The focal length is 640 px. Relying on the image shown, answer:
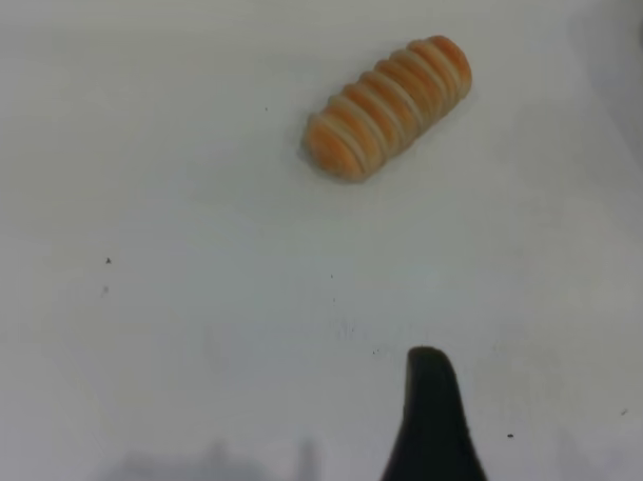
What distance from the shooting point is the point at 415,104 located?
0.47 metres

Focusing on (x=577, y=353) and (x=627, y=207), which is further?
(x=627, y=207)

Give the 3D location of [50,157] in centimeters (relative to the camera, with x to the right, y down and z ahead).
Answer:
(-19.0, -5.8, 46.0)

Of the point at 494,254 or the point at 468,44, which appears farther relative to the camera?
the point at 468,44

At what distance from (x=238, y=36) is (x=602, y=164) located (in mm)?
307

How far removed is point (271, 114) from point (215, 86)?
47mm

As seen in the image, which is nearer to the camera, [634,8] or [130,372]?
[130,372]

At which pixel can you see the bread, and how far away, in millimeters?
(390,108), 465 millimeters

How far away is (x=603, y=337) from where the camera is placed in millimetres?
469

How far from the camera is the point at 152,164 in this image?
0.47 metres

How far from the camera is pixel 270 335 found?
1.434 ft

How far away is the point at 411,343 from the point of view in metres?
0.45

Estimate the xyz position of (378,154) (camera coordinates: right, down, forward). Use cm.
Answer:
(4.1, -6.2, 46.3)

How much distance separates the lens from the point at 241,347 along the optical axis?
432mm

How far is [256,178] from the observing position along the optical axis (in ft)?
1.56

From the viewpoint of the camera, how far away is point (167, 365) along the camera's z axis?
0.42m

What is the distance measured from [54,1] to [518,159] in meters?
0.38

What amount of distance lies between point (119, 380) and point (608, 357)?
33.8cm
